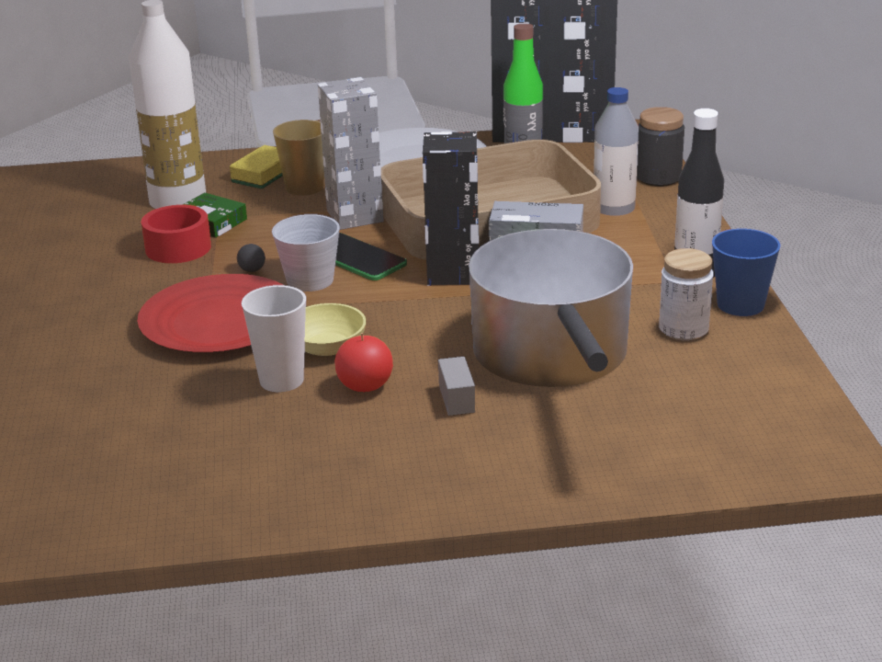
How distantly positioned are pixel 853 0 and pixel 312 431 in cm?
294.5

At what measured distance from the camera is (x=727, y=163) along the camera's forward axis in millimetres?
4531

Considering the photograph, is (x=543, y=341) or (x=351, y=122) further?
(x=351, y=122)

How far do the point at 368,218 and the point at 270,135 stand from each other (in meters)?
1.640

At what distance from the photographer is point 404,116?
12.410 feet

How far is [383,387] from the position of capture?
68.36 inches

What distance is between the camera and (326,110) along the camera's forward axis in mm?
2051

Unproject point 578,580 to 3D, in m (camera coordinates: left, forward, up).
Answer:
(-0.273, 2.846, -0.495)

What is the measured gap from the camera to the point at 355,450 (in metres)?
1.622

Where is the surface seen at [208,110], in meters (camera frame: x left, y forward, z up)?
(0.833, 5.124, 0.787)

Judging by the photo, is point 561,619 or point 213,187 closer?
point 213,187

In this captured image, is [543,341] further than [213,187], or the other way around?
[213,187]

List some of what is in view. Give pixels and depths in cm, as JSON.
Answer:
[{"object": "plate", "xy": [201, 313], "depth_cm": 190.1}, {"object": "bottle", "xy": [700, 188], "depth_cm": 187.9}]

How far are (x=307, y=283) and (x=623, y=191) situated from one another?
1.643 feet

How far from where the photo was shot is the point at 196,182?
2.187 meters

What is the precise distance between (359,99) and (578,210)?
0.349 m

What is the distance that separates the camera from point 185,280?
1.951m

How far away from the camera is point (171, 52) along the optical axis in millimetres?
2080
